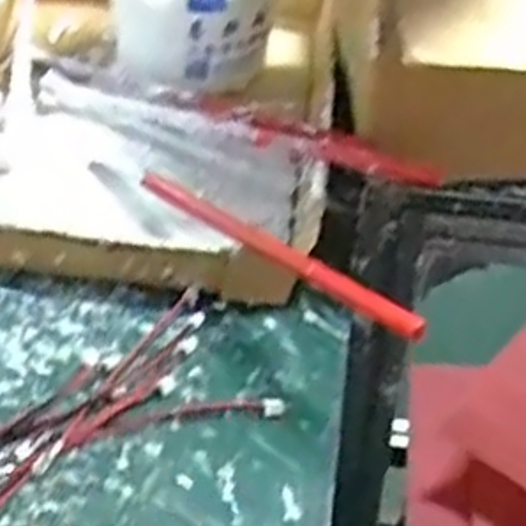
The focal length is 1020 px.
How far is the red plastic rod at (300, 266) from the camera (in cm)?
50.2
